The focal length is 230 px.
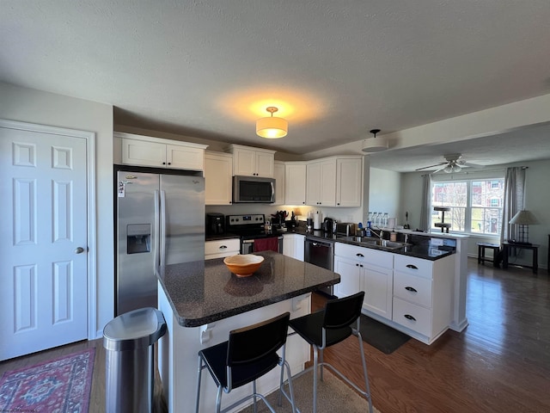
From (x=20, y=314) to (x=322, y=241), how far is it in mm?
3334

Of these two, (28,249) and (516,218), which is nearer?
(28,249)

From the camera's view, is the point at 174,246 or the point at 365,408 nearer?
the point at 365,408

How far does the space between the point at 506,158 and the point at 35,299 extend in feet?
25.7

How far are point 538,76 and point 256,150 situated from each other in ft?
9.98

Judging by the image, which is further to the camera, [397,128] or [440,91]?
[397,128]

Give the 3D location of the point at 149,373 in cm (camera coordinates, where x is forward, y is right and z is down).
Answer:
(143, -77, 103)

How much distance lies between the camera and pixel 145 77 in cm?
184

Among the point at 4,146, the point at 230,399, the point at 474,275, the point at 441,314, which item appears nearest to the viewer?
the point at 230,399

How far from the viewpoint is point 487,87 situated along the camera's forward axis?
1.89 metres

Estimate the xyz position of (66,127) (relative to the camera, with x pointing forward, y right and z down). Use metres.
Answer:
(2.18, -1.97, -0.74)

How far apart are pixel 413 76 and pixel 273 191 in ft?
8.35

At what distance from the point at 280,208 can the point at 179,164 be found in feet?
7.30

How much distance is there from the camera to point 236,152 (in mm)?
3596

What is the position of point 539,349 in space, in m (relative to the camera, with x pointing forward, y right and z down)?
(2.28, 2.60, 1.41)

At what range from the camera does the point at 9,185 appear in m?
1.99

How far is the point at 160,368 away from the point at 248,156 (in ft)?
9.37

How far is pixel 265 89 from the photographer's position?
6.59 ft

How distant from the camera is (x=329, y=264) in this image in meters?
3.37

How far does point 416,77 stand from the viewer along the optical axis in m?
1.78

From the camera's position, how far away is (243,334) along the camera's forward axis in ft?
3.30

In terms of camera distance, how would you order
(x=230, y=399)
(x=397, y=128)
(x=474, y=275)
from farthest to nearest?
(x=474, y=275) → (x=397, y=128) → (x=230, y=399)

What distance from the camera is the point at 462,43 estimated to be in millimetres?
1385
